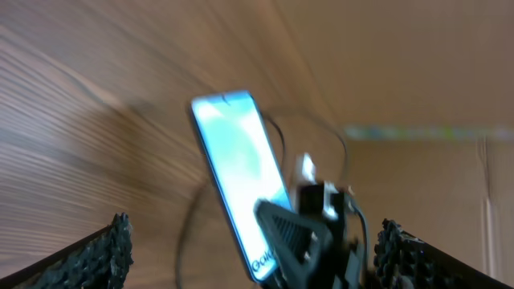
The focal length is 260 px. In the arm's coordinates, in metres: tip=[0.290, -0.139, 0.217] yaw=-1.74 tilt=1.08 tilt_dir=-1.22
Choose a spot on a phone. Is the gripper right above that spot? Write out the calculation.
Phone: pixel (234, 140)
Spot straight below the gripper: (23, 183)
Error right in the image: about 0.104 m
Error up in the image: about 0.037 m
Image right, in the arm's axes = (cos(yaw), sin(yaw)) = (cos(-1.74), sin(-1.74)) = (-0.168, -0.986)
Image up, in the arm's axes = (-sin(yaw), cos(yaw)) = (0.986, -0.168)
Move = error right * image right + error up * image up = 0.104 * (-0.168, -0.986) + 0.037 * (0.986, -0.168) = (0.019, -0.109) m
Target = tip + move = (0.290, -0.139) + (0.019, -0.109) = (0.309, -0.248) m
Distance to move = sqrt(0.019^2 + (-0.109)^2) = 0.111 m
Lined up (within 0.02 m)? 0.111 >= 0.02, so no
